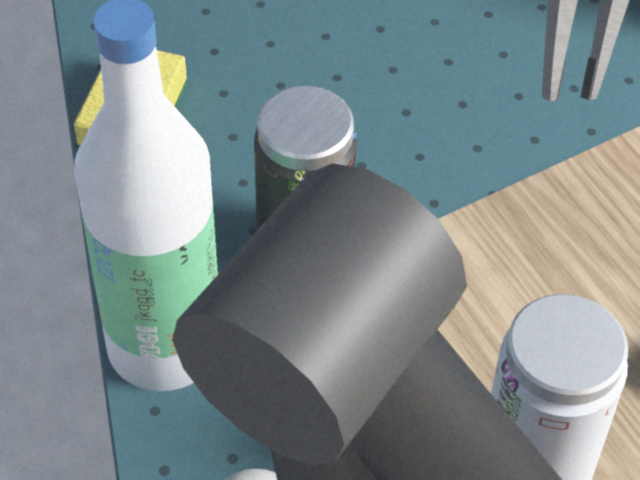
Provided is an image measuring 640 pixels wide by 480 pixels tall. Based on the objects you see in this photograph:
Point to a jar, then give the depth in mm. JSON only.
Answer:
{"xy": [563, 379], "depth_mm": 815}

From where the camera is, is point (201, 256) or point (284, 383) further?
point (201, 256)

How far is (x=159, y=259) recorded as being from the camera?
0.866m

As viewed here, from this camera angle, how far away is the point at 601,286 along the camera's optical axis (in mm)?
1034

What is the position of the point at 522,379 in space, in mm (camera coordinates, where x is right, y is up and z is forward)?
(110, -76, 824)

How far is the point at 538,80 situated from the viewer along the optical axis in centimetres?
114.7

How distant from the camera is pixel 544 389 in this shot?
0.815 meters

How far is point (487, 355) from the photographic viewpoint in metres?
1.000

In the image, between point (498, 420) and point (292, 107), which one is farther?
point (292, 107)

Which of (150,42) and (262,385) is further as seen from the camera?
(150,42)

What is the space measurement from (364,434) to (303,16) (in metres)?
0.675

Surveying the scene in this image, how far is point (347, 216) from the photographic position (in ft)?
1.735

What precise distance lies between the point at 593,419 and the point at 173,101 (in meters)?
0.428

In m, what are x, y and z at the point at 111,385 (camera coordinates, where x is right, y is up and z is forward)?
(-0.135, -0.094, 0.984)

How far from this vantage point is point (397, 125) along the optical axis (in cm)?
111.8

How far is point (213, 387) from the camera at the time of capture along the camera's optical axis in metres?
0.548

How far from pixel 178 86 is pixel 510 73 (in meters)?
0.251

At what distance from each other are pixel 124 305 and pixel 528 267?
29.3 cm
